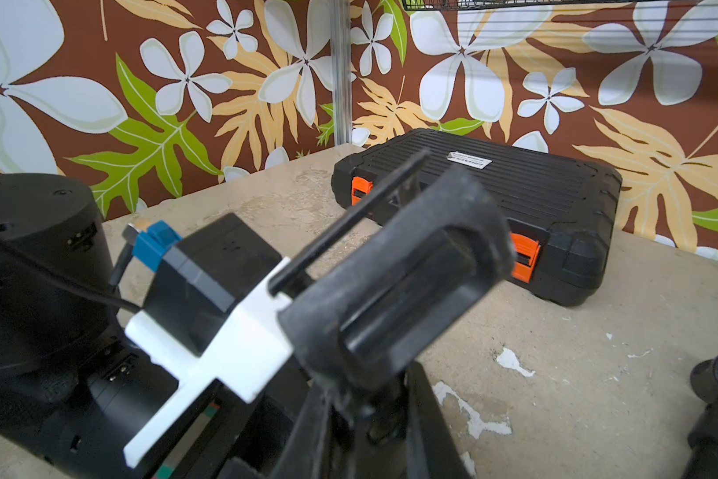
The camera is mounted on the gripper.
### The gripper should point straight at the blue plug @ (155, 239). How far must it move in each in-plane direction?
Left 70 millimetres, up 37 millimetres.

### If the gripper were to line up with the black case @ (513, 187), would it shift left or right?
Right.

### fingertips to the blue plug @ (155, 239), forward component along the gripper's pointing direction only?
21 millimetres.

